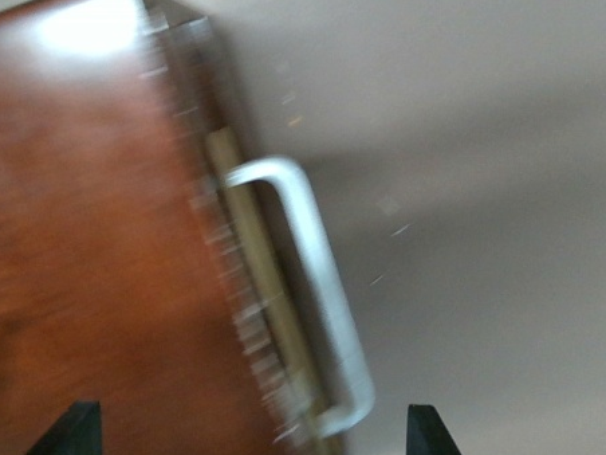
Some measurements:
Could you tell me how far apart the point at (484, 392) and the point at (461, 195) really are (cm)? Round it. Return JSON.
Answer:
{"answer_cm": 19}
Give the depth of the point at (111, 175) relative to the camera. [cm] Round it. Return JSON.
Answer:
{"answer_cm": 20}
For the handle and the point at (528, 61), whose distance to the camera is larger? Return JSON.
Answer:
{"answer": "point at (528, 61)"}
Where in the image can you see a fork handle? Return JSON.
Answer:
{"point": null}
